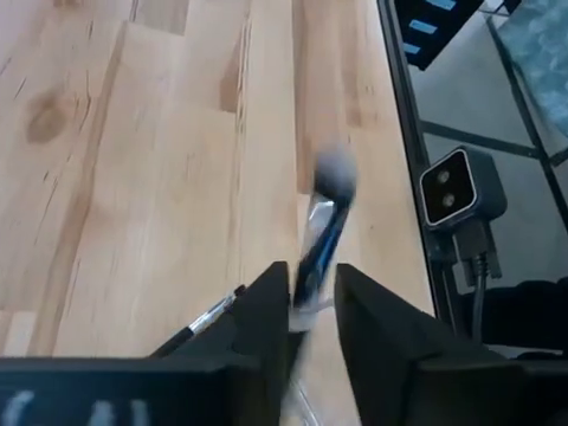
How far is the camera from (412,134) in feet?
1.061

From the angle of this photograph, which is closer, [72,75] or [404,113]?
[72,75]

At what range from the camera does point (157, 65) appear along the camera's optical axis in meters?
0.268

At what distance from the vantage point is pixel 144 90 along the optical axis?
255mm

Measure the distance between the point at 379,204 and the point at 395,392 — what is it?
0.728 feet

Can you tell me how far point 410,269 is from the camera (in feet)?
0.858

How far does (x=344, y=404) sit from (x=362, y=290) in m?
0.150

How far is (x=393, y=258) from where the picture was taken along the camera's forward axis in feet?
0.855

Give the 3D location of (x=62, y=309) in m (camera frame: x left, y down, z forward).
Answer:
(0.107, 0.047, 0.183)

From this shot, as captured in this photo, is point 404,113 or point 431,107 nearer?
point 404,113

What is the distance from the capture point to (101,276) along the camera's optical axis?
195mm

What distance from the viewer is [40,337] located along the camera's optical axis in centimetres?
17.5

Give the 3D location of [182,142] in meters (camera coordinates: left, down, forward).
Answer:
(0.065, -0.045, 0.247)

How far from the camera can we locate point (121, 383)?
0.112ft

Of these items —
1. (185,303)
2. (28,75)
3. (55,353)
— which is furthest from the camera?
(28,75)

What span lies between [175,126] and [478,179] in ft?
0.645

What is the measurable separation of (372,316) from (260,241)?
0.533 ft

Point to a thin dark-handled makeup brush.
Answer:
[318, 241]
